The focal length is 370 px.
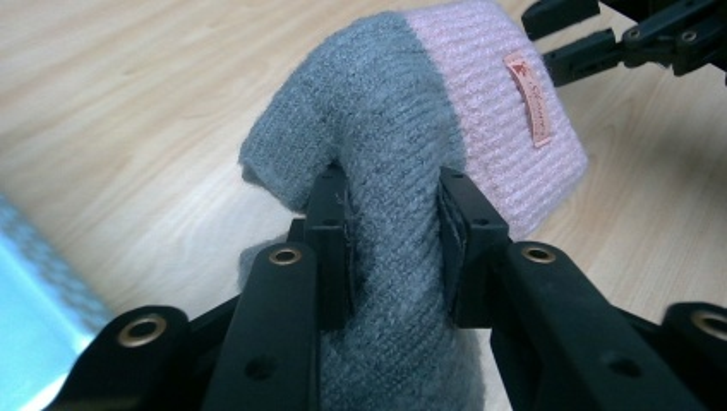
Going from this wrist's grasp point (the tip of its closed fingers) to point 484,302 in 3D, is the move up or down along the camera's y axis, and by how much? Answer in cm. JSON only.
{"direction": "down", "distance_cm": 2.6}

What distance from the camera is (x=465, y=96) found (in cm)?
11.4

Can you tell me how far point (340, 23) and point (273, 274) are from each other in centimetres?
30.4

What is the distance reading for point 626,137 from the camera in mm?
295

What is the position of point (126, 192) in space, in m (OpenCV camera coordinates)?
(-0.150, -0.008, 0.233)

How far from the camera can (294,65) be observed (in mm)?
293

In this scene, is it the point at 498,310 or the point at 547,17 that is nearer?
the point at 498,310

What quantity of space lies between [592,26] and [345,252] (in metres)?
0.39

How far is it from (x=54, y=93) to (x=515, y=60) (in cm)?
30.2

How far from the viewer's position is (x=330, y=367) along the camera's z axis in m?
0.09

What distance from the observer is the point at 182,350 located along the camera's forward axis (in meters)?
0.06

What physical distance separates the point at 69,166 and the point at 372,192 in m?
0.24

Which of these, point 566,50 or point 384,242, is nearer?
point 384,242

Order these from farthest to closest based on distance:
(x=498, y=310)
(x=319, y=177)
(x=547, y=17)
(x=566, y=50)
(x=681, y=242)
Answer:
(x=681, y=242) > (x=547, y=17) > (x=566, y=50) > (x=319, y=177) > (x=498, y=310)

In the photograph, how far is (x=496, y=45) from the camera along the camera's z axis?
0.427ft

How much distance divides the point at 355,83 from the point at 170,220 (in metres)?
0.18

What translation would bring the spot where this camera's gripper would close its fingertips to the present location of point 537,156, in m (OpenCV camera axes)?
(0.056, -0.013, 0.022)

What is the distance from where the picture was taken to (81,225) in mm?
221

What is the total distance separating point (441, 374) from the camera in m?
0.09

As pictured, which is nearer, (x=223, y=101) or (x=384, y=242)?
(x=384, y=242)

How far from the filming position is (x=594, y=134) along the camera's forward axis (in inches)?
11.56

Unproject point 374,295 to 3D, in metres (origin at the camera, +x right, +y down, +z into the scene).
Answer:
(0.003, 0.022, 0.091)

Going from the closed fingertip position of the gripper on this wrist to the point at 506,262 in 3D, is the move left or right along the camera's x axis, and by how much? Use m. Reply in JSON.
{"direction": "right", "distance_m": 0.024}

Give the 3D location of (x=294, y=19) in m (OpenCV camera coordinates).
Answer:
(-0.059, -0.159, 0.315)

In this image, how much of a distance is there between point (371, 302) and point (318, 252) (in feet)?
0.07

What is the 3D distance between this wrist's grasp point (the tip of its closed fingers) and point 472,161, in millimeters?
30

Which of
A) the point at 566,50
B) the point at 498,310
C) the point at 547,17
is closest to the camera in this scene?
the point at 498,310
